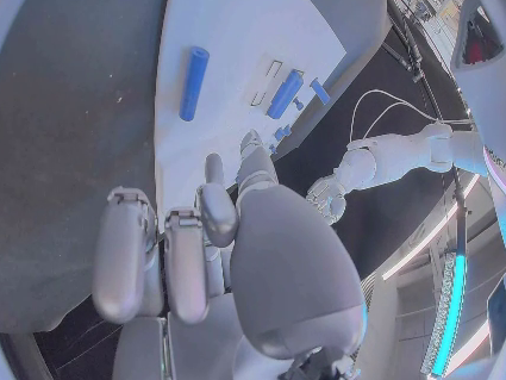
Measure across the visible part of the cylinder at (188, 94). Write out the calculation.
True size ≈ 4.9 cm
Edges: (183, 119), (200, 48)
Size in pixels = √((200 − 183)² + (119 − 48)²) = 73 px
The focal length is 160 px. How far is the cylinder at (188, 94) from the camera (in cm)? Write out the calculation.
Distance = focal length × true size ÷ size in pixels = 160 × 4.9 ÷ 73 = 10.7 cm
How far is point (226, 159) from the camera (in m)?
0.287
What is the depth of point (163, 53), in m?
0.081
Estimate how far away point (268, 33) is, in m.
0.126
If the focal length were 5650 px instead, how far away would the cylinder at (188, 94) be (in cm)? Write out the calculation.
Distance = focal length × true size ÷ size in pixels = 5650 × 4.9 ÷ 73 = 379.2 cm
